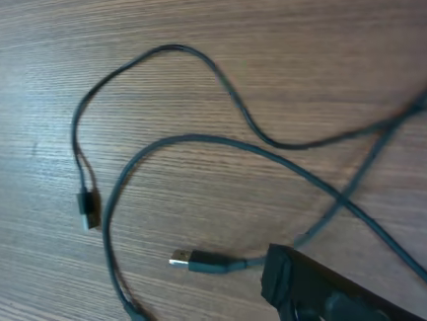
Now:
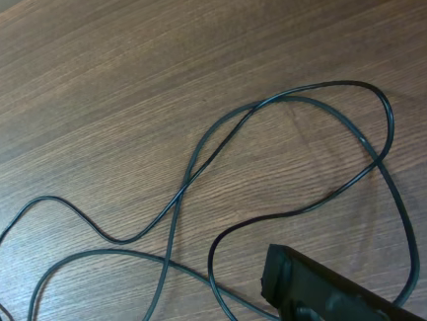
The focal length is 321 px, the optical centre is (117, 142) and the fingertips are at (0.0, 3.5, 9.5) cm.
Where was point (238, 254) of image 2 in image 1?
out of view
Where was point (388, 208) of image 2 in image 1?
out of view
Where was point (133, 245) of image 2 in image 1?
[292, 154]
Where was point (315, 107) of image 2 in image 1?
out of view
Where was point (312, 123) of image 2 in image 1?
out of view
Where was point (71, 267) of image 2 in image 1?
[190, 148]
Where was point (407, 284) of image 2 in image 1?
out of view
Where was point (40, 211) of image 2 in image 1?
[170, 65]
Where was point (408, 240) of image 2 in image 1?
out of view
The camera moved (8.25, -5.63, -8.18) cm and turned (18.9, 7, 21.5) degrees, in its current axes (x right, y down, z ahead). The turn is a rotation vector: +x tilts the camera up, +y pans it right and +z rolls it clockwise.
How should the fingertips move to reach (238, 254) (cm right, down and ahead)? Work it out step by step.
Same point in image 1: out of view, so can't triangulate
Depth by eye ≈ 26.5 cm
Right of the camera = (x - centre x) · depth / focal length = (238 - 117) · 26.5 / 321 = 10.0 cm
Down from the camera = (y - centre y) · depth / focal length = (254 - 142) · 26.5 / 321 = 9.2 cm
Offset = (right, down, depth) - fingertips = (10.0, 9.2, 26.5) - (0.0, 3.5, 9.5) = (10.0, 5.7, 17.0) cm
Between the fingers? no
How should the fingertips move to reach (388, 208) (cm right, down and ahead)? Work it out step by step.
Same point in image 1: out of view, so can't triangulate
Depth by eye ≈ 24.0 cm
Right of the camera ≈ 20.5 cm
Down from the camera ≈ 5.0 cm
Offset = (right, down, depth) - fingertips = (20.5, 5.0, 24.0) - (0.0, 3.5, 9.5) = (20.5, 1.5, 14.5) cm
Between the fingers? no
